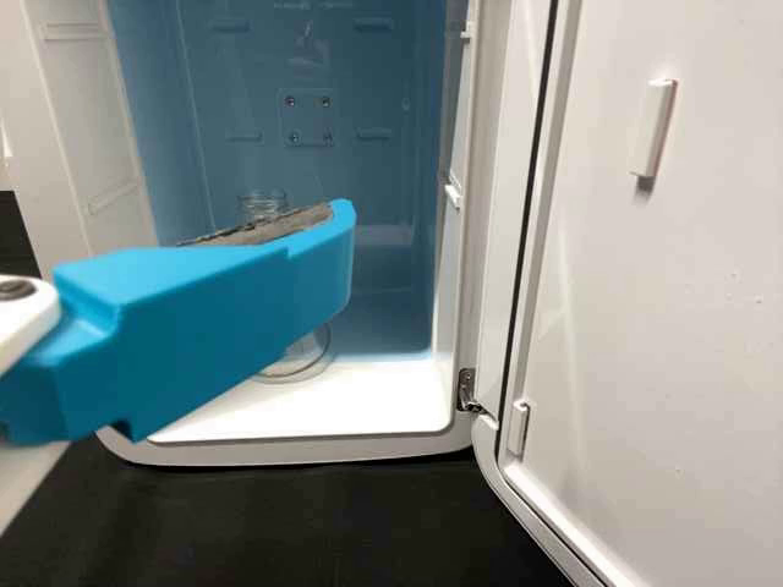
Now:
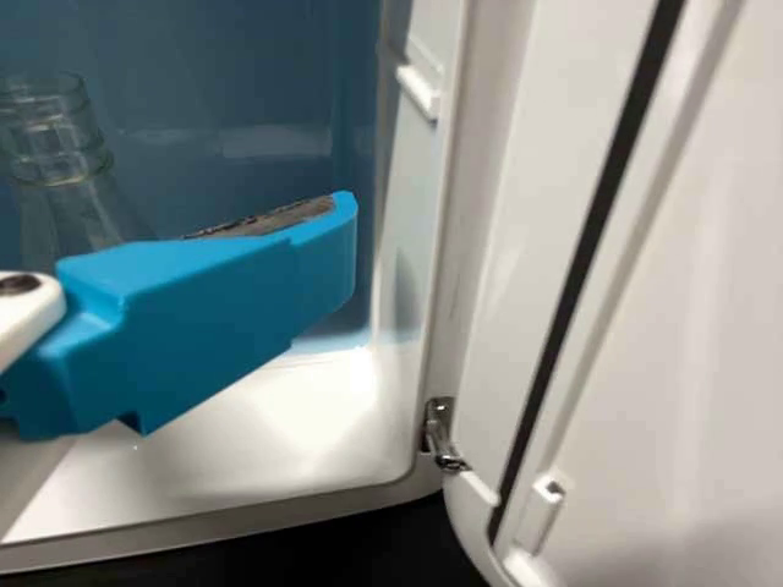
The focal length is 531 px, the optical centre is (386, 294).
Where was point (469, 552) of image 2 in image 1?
[484, 471]
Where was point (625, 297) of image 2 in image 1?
[541, 283]
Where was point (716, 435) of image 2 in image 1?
[580, 344]
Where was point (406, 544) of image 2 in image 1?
[448, 477]
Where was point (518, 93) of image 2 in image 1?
[493, 192]
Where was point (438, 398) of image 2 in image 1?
[465, 369]
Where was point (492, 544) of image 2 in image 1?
[497, 458]
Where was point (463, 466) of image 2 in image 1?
[480, 410]
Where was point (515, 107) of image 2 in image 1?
[492, 198]
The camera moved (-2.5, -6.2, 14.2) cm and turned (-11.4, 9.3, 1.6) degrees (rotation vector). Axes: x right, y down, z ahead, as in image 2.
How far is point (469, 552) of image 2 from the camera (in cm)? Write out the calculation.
In image 1: (484, 471)
Lens distortion: small
Without the rotation = (484, 471) rotated by (11.4, -9.3, -1.6) degrees = (397, 356)
Disparity in y = 356 - 552 = -196 px
Pixels from centre = 356 - 294 = 62 px
Depth = (focal length * move down - pixels from centre * move ahead) / disparity = (531 * (-6.2) - 62 * 14.2) / (-196) = (-3292.2 - 880.4) / (-196) = -4172.6 / (-196) = 21.3 cm
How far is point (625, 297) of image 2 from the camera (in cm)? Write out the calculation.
In image 1: (541, 283)
Lens distortion: small
Without the rotation = (541, 283) rotated by (11.4, -9.3, -1.6) degrees = (451, 174)
Disparity in x = 451 - 625 = -174 px
Pixels from centre = 451 - 386 = 65 px
Depth = (focal length * move right - pixels from centre * move ahead) / disparity = (531 * (-2.5) - 65 * 14.2) / (-174) = (-1327.5 - 923) / (-174) = -2250.5 / (-174) = 12.9 cm
